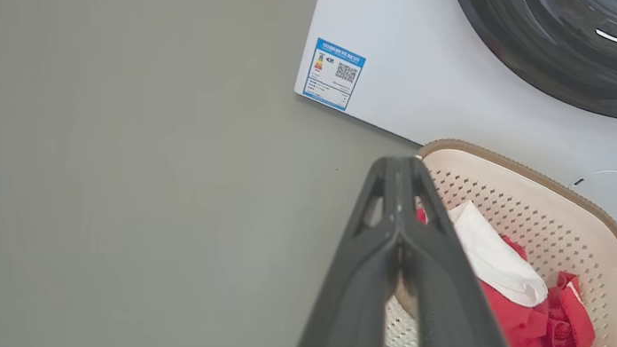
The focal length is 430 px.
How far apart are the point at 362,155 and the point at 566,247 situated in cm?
32.8

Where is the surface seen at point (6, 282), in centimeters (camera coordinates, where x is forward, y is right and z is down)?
(50.2, -29.1, 10.5)

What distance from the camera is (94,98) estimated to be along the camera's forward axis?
0.650 m

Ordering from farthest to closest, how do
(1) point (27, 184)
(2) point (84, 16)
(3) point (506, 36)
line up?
(2) point (84, 16) > (1) point (27, 184) > (3) point (506, 36)

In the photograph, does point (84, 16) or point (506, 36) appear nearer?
point (506, 36)

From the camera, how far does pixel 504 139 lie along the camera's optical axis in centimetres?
60.8

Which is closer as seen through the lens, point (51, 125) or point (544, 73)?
point (544, 73)

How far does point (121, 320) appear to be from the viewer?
0.501m

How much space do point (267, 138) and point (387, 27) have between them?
0.243 meters

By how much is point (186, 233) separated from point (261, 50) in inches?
14.04

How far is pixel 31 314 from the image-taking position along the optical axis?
0.490 metres

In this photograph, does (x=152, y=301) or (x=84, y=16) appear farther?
(x=84, y=16)

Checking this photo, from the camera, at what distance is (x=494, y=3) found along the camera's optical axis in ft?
1.423

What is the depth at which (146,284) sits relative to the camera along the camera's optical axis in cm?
52.5

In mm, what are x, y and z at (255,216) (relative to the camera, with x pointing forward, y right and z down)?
(597, -65, 54)

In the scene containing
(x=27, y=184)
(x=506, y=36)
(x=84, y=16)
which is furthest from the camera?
(x=84, y=16)

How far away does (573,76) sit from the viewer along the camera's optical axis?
45.7 cm

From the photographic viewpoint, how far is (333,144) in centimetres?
69.2

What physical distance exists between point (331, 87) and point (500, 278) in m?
0.366

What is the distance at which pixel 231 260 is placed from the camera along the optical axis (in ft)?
1.831

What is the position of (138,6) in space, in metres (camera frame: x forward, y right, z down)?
(0.768, -0.274, -0.275)

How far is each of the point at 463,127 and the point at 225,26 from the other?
446 millimetres

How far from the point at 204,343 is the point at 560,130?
1.686 feet
